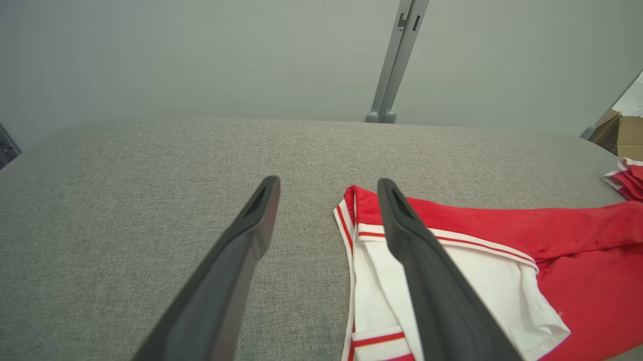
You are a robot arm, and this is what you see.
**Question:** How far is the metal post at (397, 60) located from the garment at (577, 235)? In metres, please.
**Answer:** roughly 0.452 metres

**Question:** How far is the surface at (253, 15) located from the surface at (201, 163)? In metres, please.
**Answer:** roughly 0.341 metres

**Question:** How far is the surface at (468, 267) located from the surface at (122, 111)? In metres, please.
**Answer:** roughly 0.664 metres

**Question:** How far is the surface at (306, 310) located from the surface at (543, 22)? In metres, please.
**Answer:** roughly 0.774 metres

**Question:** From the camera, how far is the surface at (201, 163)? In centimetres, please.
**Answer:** roughly 25.1 centimetres

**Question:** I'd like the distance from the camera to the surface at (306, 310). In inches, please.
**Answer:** roughly 6.4 inches

